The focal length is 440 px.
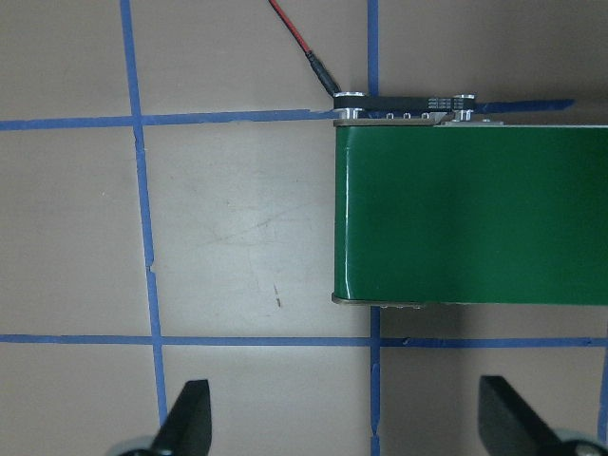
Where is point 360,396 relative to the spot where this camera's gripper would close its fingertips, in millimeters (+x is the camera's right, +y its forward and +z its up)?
(47, 322, -125)

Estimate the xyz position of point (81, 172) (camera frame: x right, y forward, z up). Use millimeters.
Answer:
(-236, 461, 60)

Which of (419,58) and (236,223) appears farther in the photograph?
(236,223)

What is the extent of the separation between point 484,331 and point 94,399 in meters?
0.444

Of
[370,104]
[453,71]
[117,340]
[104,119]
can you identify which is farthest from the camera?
[117,340]

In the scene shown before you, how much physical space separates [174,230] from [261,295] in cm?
11.6

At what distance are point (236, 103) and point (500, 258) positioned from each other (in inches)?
11.22

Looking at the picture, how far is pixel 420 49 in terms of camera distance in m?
0.414

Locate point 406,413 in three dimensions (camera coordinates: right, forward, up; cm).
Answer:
(10.9, 48.2, -20.1)

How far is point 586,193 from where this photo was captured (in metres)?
0.362

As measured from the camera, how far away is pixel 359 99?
0.358 metres

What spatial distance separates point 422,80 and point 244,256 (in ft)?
0.815

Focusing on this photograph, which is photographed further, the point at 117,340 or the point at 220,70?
the point at 117,340

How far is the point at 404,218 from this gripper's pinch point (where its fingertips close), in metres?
0.234

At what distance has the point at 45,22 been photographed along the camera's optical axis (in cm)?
43.6

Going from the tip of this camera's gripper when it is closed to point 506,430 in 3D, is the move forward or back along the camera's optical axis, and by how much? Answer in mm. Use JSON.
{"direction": "back", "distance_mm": 36}

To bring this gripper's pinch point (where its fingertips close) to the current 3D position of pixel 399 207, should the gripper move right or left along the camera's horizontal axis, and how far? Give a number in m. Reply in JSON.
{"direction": "right", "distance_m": 0.066}

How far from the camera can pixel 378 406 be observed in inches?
19.00

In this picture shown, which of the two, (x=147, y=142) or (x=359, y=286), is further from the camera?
(x=147, y=142)

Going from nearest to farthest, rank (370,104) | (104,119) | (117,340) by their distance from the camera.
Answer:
(370,104) < (104,119) < (117,340)

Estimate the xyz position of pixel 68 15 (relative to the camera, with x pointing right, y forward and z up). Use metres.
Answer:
(-0.235, 0.433, 0.212)

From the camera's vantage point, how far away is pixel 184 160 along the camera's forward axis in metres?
0.451

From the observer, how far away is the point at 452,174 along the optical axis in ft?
1.195

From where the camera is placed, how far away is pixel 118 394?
506 millimetres

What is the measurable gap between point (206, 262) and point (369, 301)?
0.184 m

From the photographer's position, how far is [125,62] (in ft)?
1.434

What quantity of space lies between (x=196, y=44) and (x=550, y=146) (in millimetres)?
333
